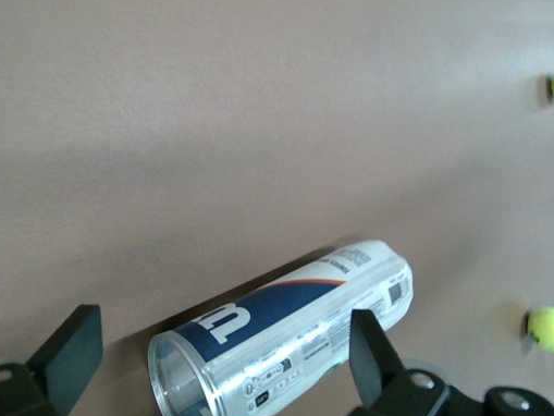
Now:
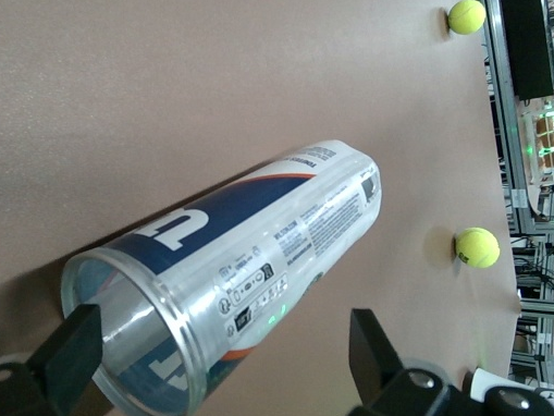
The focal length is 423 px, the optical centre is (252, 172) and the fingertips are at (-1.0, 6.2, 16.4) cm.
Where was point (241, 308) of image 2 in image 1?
[261, 391]
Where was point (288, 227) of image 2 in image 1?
[311, 329]
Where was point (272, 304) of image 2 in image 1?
[287, 389]
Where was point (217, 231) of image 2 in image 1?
[254, 330]
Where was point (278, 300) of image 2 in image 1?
[293, 386]
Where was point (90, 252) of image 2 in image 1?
[165, 333]
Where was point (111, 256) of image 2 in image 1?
[180, 341]
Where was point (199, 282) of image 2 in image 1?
[233, 370]
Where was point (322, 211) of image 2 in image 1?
[344, 316]
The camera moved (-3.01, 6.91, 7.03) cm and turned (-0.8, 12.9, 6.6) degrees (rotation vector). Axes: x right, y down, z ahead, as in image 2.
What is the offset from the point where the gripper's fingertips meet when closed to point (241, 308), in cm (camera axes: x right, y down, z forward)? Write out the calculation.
Match in image 1: (261, 391)
Lens distortion: small
With the camera's turn undone = (261, 391) rotated by (0.8, -12.9, -6.6) degrees = (190, 390)
Disparity in y = 390 - 308 = 82 px
Pixels from centre = 390 - 172 = 218 px
Depth = (focal length * move down - pixels from centre * move ahead) / disparity = (423 * 6.91 - 218 * 7.03) / 82 = (2922.93 - 1532.54) / 82 = 1390.39 / 82 = 17.0 cm
Right of the camera = (x - centre x) * depth / focal length = (241 - 252) * 17.0 / 423 = -0.4 cm
Down from the camera = (y - centre y) * depth / focal length = (308 - 172) * 17.0 / 423 = 5.5 cm
Offset = (right, down, depth) - fingertips = (-0.4, 5.5, 17.0) - (-1.0, 6.2, 16.4) = (0.6, -0.7, 0.6) cm
Between the fingers? maybe
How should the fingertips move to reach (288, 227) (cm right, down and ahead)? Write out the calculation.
Match in image 1: (311, 329)
Lens distortion: small
With the camera's turn undone = (311, 329) rotated by (0.8, -12.9, -6.6) degrees = (233, 318)
Disparity in y = 318 - 227 = 91 px
Pixels from centre = 318 - 172 = 146 px
Depth = (focal length * move down - pixels from centre * move ahead) / disparity = (423 * 6.91 - 146 * 7.03) / 91 = (2922.93 - 1026.38) / 91 = 1896.55 / 91 = 20.8 cm
Right of the camera = (x - centre x) * depth / focal length = (288 - 252) * 20.8 / 423 = 1.8 cm
Down from the camera = (y - centre y) * depth / focal length = (227 - 172) * 20.8 / 423 = 2.7 cm
Offset = (right, down, depth) - fingertips = (1.8, 2.7, 20.8) - (-1.0, 6.2, 16.4) = (2.8, -3.5, 4.4) cm
Between the fingers? no
